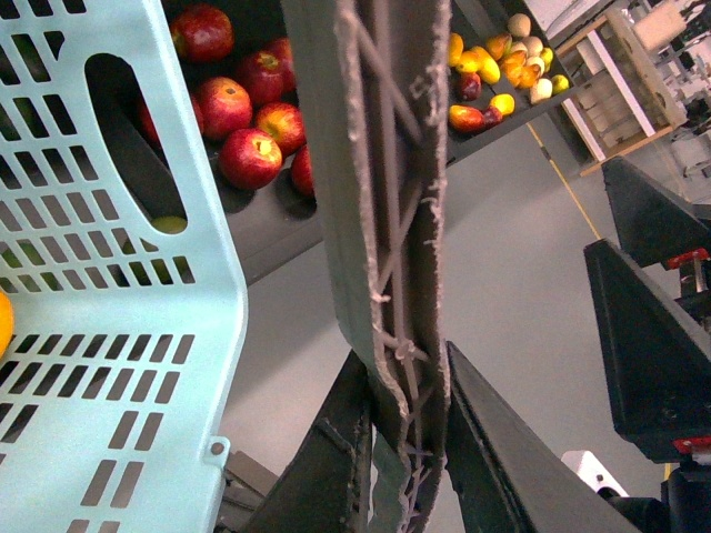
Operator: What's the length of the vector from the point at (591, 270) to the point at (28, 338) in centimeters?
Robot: Roughly 32.6 cm in a straight line.
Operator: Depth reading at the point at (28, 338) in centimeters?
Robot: 28.2 cm, roughly.
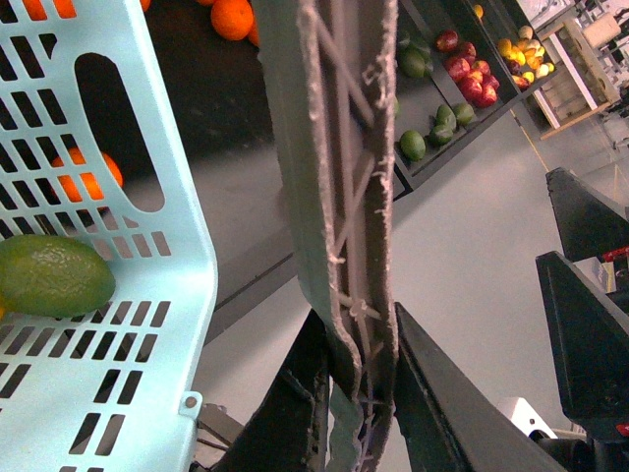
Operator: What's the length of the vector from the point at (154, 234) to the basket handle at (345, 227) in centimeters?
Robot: Roughly 23.5 cm in a straight line.
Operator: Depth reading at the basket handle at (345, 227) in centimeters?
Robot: 6.7 cm, roughly.
